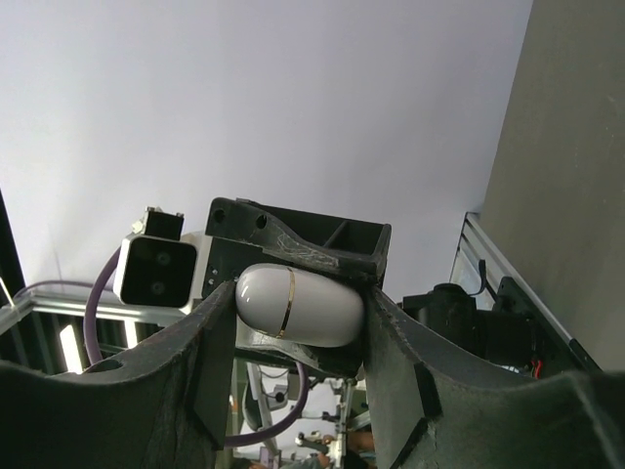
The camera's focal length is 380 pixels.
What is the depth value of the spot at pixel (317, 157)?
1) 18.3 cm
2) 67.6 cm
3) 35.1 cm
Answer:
2
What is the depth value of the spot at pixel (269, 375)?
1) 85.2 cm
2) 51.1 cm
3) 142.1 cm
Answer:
1
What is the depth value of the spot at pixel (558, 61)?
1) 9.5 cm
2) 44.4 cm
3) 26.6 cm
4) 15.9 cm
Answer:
2
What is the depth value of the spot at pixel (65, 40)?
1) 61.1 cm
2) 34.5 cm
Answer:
1
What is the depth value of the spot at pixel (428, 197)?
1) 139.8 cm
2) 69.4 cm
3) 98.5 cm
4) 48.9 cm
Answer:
2
